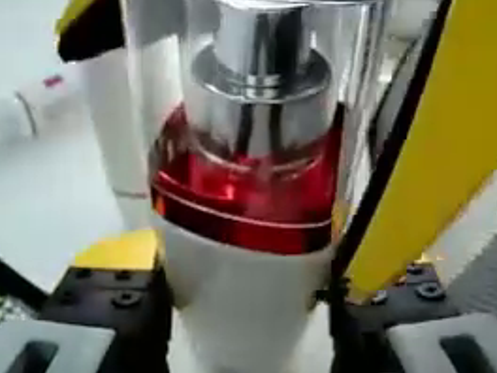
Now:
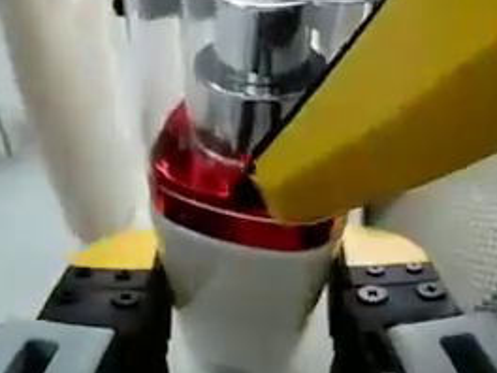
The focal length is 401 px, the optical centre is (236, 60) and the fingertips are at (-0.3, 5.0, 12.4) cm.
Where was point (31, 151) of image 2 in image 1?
[57, 131]
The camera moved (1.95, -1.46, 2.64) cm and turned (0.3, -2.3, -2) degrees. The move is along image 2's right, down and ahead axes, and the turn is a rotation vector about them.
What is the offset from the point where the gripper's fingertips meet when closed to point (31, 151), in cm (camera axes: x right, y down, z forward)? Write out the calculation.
In image 1: (57, 131)
Lens distortion: too large to triangulate
Depth by eye ~ 24.7 cm
Right of the camera ~ -14.3 cm
Down from the camera ~ 6.4 cm
From the fingertips = (right, down, depth) - fingertips = (-14.3, 6.4, 24.7) - (-0.3, 5.0, 12.4) = (-14.0, 1.4, 12.3) cm
Between the fingers? no
